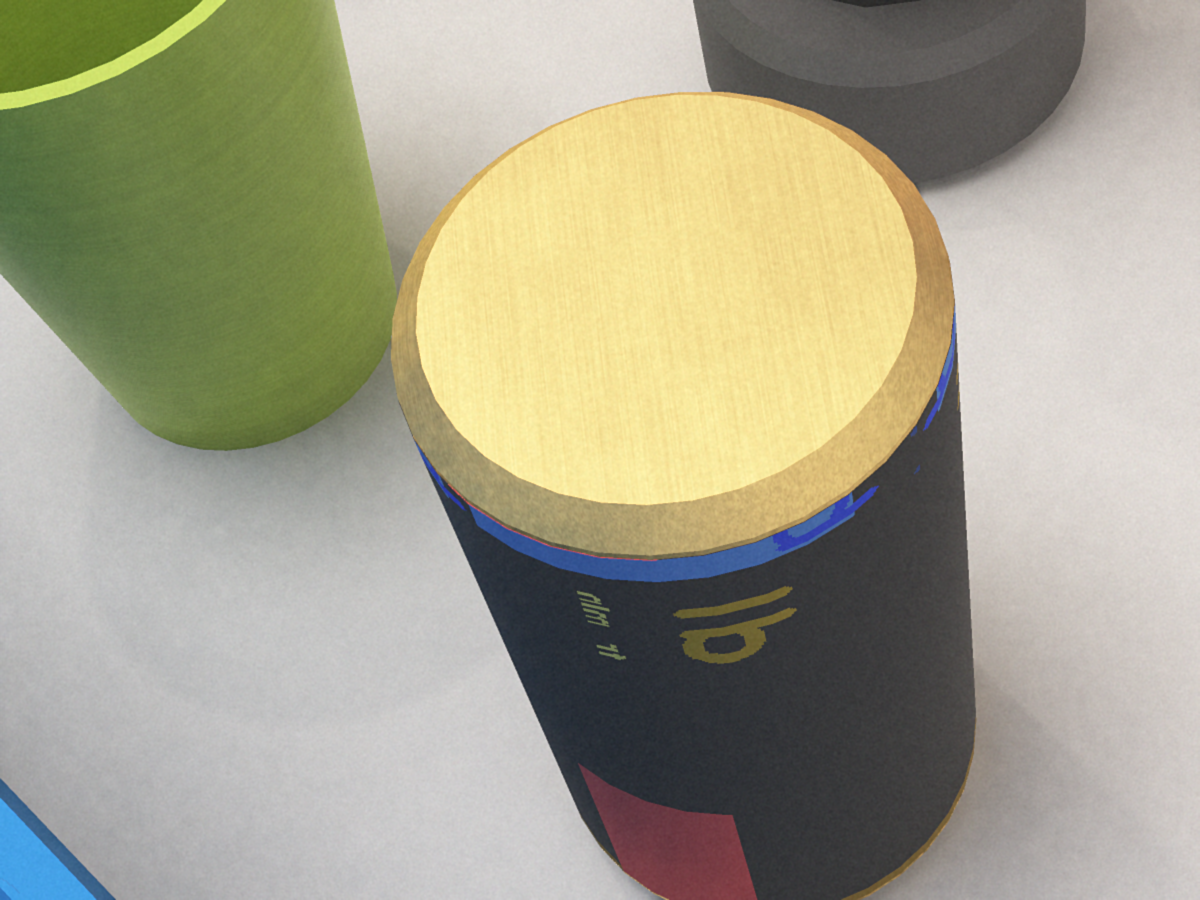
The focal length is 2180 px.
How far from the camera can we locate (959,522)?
278 mm

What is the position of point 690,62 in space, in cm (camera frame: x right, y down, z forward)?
(1.8, -7.7, 43.2)

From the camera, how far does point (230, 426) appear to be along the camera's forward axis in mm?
392

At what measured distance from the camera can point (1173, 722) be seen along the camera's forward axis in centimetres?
34.2

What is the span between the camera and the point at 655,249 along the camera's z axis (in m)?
0.254

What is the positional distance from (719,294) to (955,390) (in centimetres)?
3.1

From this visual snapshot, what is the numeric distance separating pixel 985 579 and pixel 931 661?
76 mm

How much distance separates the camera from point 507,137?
1.409ft

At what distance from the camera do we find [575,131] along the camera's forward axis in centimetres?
26.5

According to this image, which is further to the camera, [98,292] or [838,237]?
[98,292]

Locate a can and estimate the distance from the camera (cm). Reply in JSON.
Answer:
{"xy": [711, 483], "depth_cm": 23.5}

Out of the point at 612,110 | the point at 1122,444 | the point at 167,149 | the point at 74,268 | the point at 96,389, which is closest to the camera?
the point at 612,110

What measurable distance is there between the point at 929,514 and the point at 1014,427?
120 millimetres

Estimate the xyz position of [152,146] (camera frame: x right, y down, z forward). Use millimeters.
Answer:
(-65, -44, 318)

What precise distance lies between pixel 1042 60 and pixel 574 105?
0.307 ft

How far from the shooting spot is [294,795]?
36.0cm

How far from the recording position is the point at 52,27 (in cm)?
38.3

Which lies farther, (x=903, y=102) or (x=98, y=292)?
(x=903, y=102)
